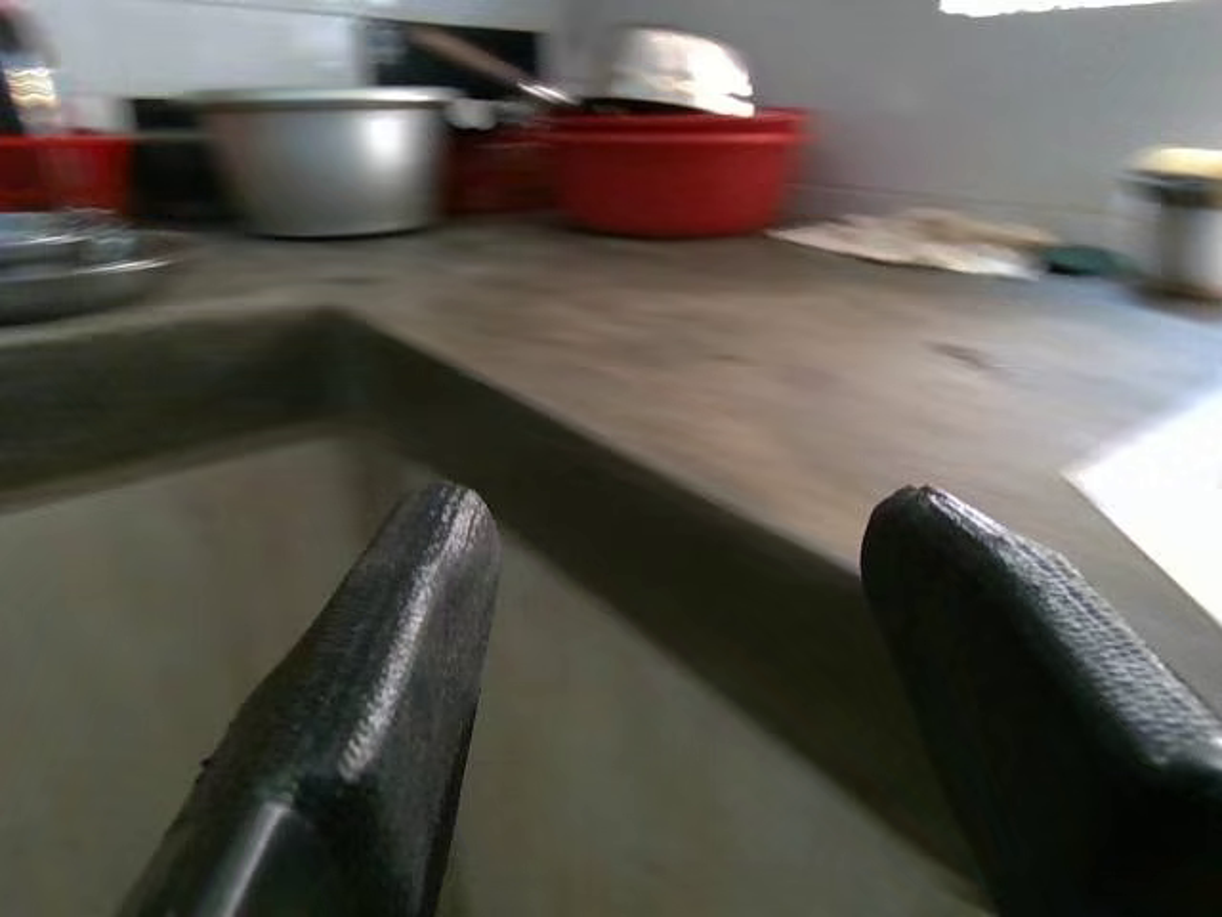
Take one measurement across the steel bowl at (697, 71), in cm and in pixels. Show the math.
Physical size ≈ 13.0 cm
Edge pixels: (608, 59), (748, 79)
Apparent size = √((748 − 608)² + (79 − 59)²) = 141 px
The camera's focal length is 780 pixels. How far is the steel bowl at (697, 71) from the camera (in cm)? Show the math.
Distance = focal length × physical size ÷ apparent size = 780 × 13.0 ÷ 141 = 71.9 cm
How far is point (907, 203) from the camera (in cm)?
78.2
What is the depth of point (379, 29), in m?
0.964
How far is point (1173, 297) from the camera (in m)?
0.508
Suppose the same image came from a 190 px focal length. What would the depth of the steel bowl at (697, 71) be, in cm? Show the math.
Distance = focal length × physical size ÷ apparent size = 190 × 13.0 ÷ 141 = 17.5 cm
